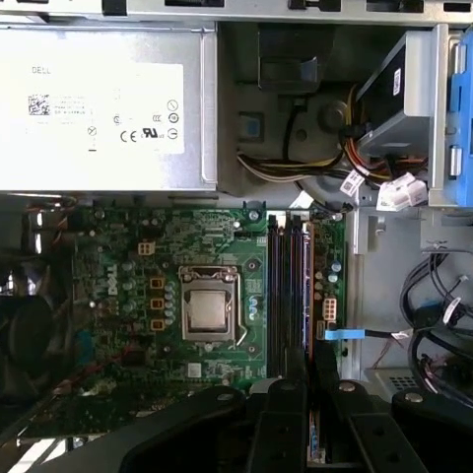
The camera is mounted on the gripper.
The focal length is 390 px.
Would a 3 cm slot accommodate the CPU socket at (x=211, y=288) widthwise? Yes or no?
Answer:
no
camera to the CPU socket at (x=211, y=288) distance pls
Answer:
Approximately 0.336 m.
